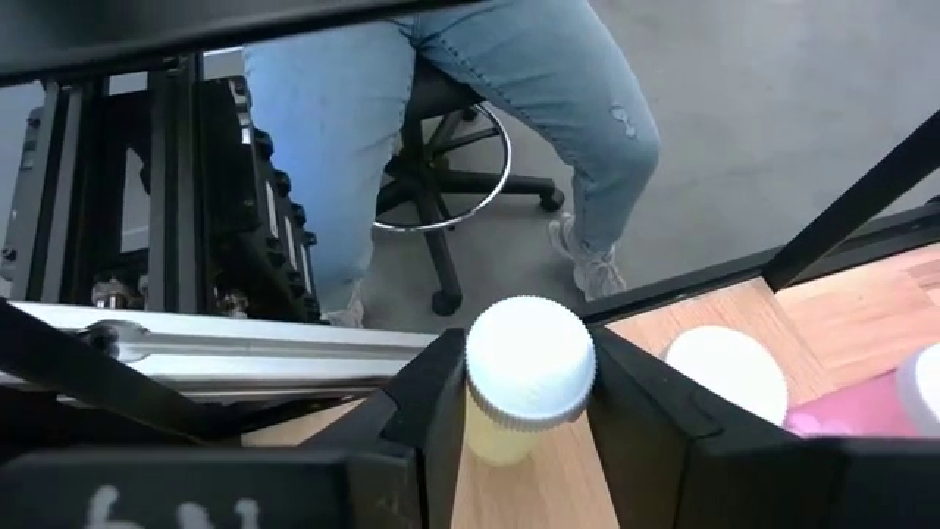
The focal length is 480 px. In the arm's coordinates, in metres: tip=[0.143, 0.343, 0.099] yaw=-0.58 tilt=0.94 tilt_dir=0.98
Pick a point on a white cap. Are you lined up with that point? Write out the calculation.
White cap: pixel (530, 346)
Where the gripper would land if it went straight down: (522, 349)
Gap right in the image ≈ 0.000 m
Gap up in the image ≈ -0.006 m
Image right, in the arm's axes = (cos(yaw), sin(yaw)) = (cos(-0.58), sin(-0.58)) = (0.836, -0.548)
Image up, in the arm's axes = (-sin(yaw), cos(yaw)) = (0.548, 0.836)
Move = gap right × image right + gap up × image up = 0.000 × (0.836, -0.548) + (-0.006) × (0.548, 0.836) = (-0.003, -0.005) m
New position = tip + move = (0.143, 0.343) + (-0.003, -0.005) = (0.140, 0.338) m
Length of the move = √((-0.003)² + (-0.005)²) = 0.006 m
Lined up (within 0.02 m)? 0.006 < 0.02, so yes
